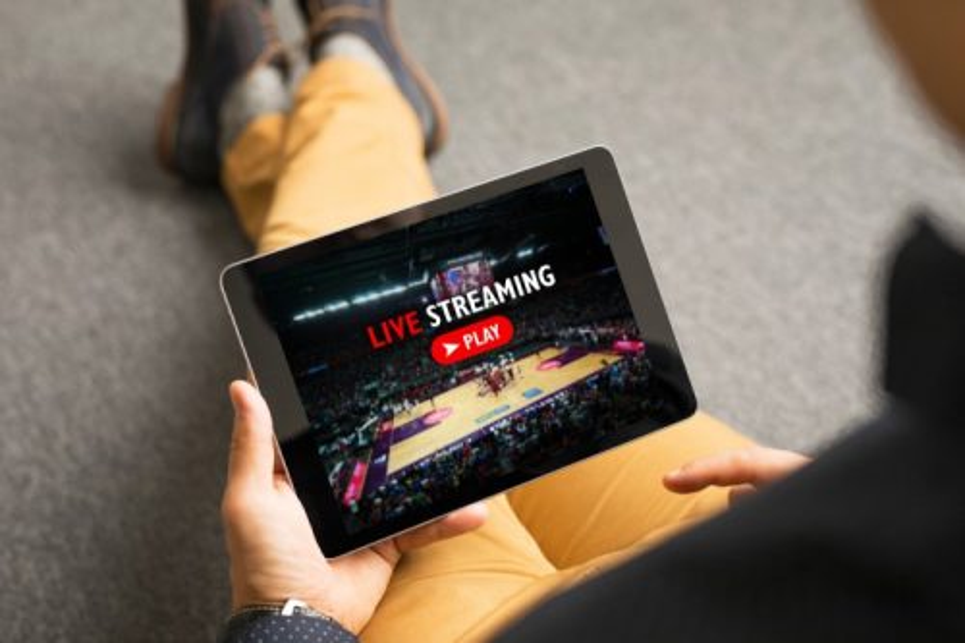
* **object width the tablet @ (458, 346):** 0.235 m
* **the tablet @ (458, 346) depth from viewpoint:** 0.832 m
